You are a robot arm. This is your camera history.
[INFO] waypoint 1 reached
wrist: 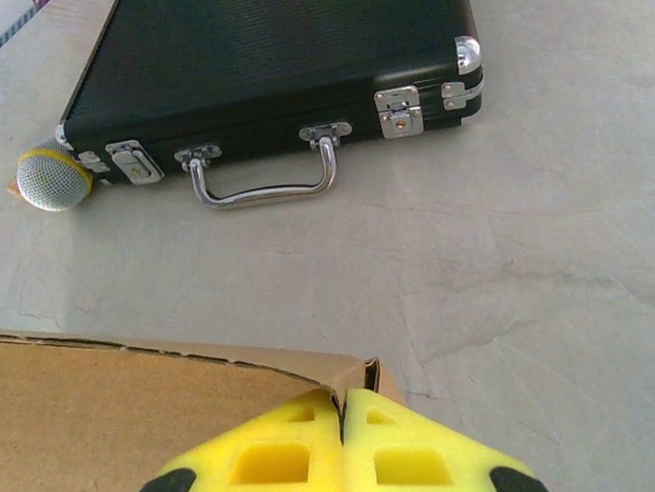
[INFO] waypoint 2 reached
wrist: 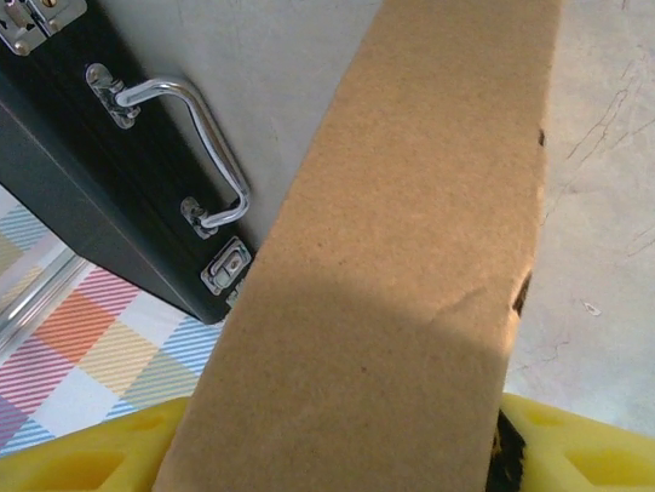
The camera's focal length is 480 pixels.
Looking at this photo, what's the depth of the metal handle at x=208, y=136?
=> approx. 25.8cm
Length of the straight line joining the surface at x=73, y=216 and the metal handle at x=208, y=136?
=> approx. 13.1cm
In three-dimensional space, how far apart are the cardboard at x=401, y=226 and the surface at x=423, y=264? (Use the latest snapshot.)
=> approx. 0.8cm
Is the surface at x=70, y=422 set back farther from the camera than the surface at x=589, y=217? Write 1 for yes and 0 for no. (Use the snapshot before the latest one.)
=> 0
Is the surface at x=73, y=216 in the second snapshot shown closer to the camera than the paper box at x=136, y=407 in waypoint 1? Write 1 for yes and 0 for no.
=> 0
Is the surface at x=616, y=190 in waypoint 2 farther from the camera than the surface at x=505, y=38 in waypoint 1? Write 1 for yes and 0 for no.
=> 0
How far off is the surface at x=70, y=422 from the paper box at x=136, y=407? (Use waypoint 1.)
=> approx. 2.0cm
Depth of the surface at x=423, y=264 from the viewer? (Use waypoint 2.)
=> approx. 8.3cm
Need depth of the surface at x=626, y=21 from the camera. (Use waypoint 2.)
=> approx. 11.4cm
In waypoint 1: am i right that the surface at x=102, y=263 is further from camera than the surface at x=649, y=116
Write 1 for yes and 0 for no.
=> 1
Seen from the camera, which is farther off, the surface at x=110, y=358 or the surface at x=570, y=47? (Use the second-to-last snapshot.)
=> the surface at x=570, y=47
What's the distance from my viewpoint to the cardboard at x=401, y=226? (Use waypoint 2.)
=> approx. 8.7cm
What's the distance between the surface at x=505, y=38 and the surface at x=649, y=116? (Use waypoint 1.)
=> approx. 12.2cm
